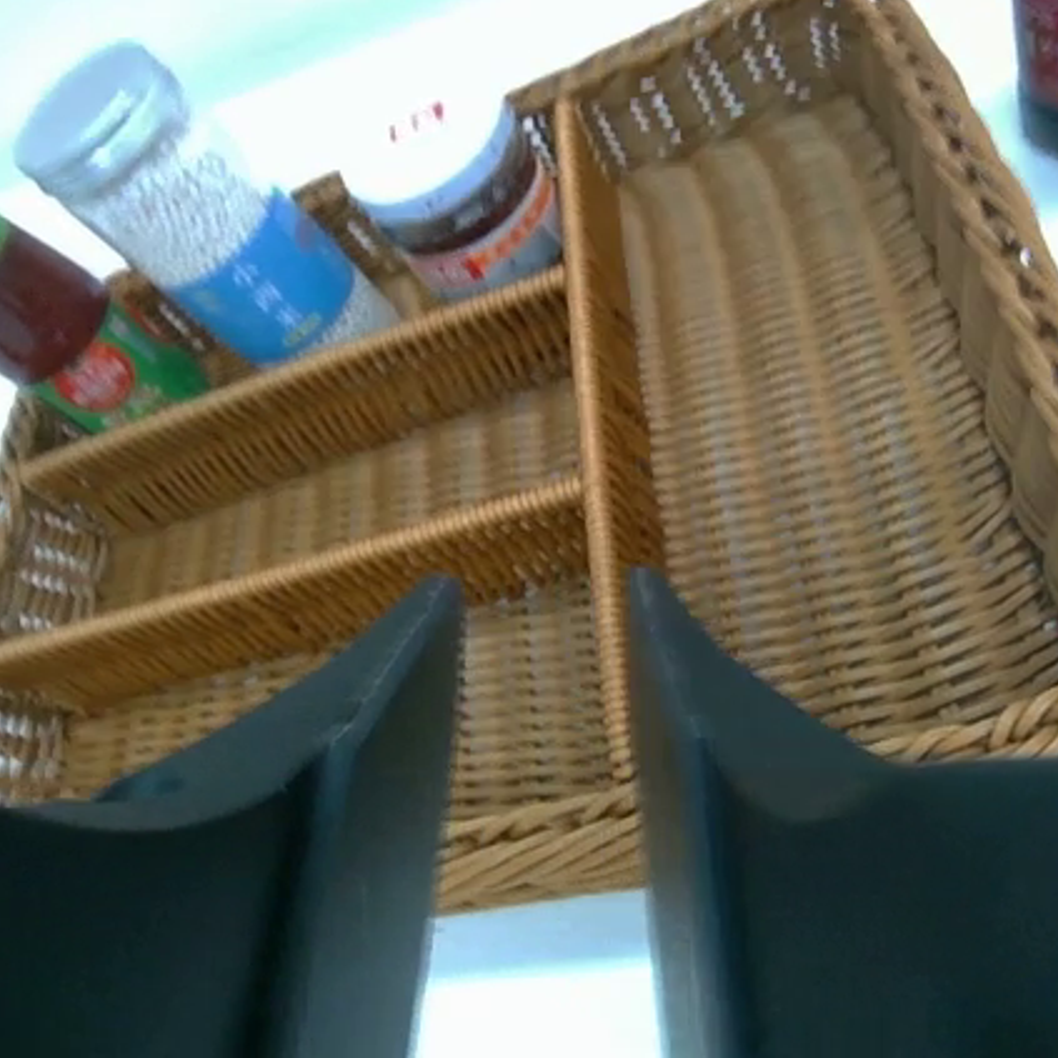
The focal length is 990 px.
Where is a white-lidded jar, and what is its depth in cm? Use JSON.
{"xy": [456, 183], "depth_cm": 31.3}
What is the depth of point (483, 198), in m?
0.321
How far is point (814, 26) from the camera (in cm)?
35.9
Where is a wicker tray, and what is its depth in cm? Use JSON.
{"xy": [879, 463], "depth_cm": 30.2}
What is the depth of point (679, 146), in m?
0.400
